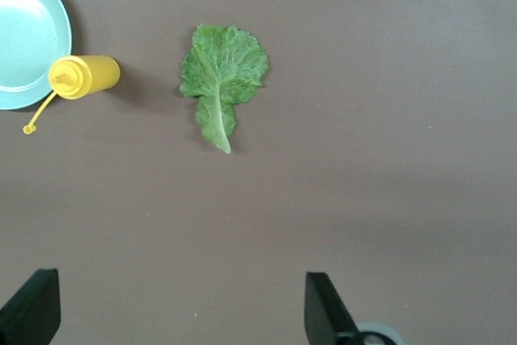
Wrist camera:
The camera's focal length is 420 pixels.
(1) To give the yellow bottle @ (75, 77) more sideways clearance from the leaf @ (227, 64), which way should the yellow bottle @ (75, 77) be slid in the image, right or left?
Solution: left
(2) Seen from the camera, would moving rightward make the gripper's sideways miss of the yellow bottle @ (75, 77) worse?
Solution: yes
